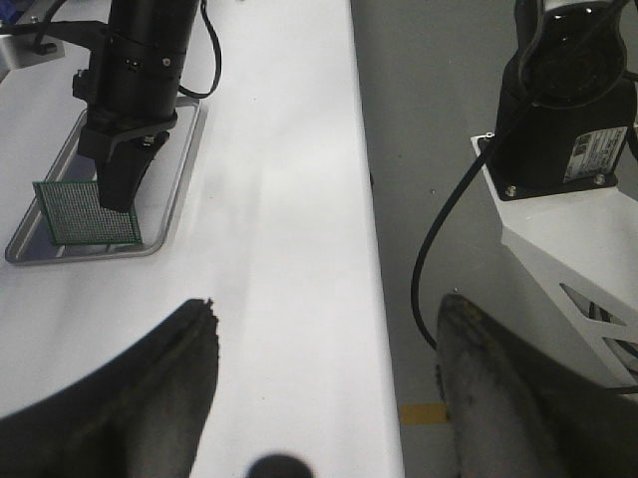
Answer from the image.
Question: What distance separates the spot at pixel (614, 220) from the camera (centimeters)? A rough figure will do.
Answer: 39 centimeters

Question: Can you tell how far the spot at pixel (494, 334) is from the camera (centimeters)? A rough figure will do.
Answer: 9 centimeters

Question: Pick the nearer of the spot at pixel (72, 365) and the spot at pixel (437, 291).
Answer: the spot at pixel (72, 365)

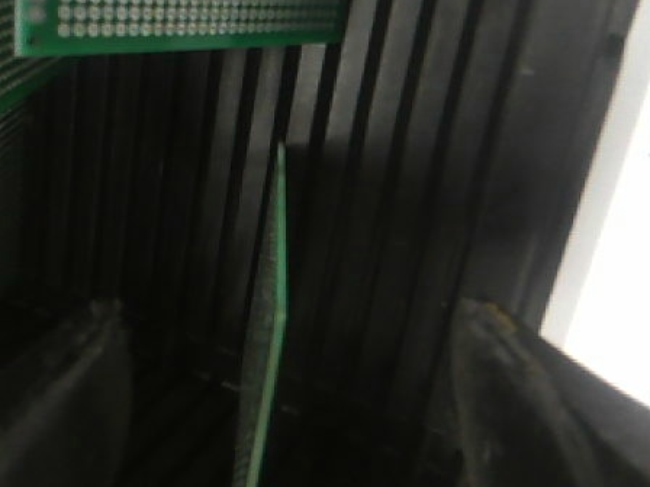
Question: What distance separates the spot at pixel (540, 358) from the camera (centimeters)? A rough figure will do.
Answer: 10 centimeters

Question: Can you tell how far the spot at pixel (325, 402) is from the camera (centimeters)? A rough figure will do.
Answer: 19 centimeters

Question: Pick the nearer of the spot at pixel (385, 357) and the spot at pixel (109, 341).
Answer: the spot at pixel (109, 341)

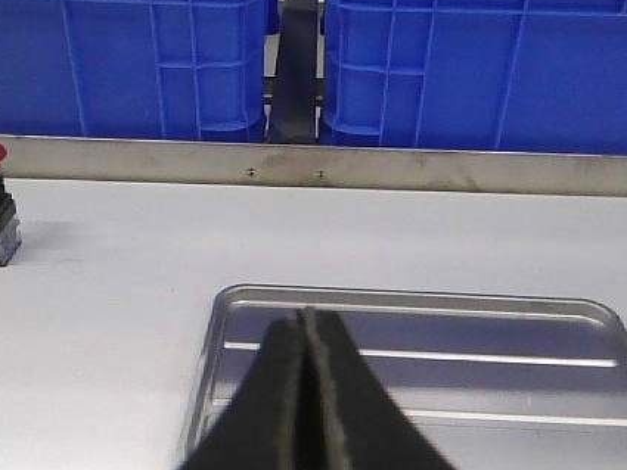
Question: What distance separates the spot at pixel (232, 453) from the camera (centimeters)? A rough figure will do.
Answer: 8 centimeters

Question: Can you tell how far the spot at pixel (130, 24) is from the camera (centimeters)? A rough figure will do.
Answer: 52 centimeters

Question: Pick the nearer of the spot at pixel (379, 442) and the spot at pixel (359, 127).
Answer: the spot at pixel (379, 442)

